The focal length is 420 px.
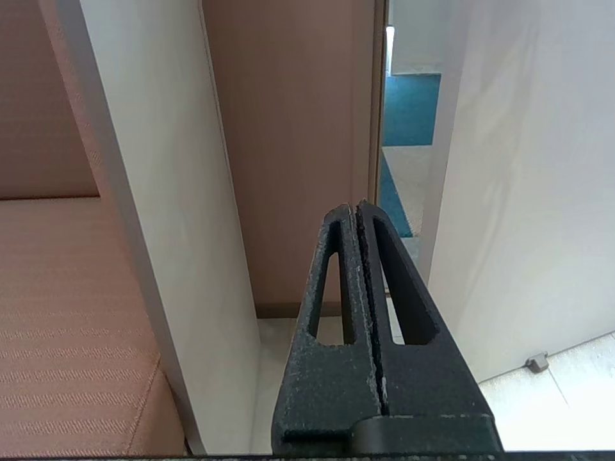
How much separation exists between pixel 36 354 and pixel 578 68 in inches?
33.37

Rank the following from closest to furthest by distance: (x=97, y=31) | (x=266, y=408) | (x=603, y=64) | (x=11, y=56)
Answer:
(x=97, y=31) → (x=603, y=64) → (x=11, y=56) → (x=266, y=408)

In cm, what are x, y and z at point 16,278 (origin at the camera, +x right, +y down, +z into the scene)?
(-45.6, 7.6, 66.1)

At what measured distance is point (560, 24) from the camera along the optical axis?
57.4 cm

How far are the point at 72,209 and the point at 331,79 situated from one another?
0.597 metres

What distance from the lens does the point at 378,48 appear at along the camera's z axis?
801 mm

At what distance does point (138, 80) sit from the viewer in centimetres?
46.6

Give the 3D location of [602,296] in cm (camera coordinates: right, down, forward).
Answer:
(70.3, 15.6, 96.7)

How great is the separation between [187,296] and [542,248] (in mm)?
663

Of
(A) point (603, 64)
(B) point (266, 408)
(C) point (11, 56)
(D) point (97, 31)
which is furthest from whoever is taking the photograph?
(B) point (266, 408)

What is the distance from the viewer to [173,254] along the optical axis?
522mm

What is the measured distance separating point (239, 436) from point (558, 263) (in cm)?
72.6

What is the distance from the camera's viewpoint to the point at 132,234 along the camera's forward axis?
0.438 meters

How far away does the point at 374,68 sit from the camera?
825mm

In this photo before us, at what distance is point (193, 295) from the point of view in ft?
1.898

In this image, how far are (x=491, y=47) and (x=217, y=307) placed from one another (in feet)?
1.877

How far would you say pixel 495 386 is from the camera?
0.941 m

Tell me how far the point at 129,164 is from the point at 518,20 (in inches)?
20.90

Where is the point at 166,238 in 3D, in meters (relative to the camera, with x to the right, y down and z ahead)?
(-0.168, 0.009, 0.503)

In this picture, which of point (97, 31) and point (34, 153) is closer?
point (97, 31)

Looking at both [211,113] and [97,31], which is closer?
[97,31]

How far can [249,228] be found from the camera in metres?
0.983

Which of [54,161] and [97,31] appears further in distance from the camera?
[54,161]
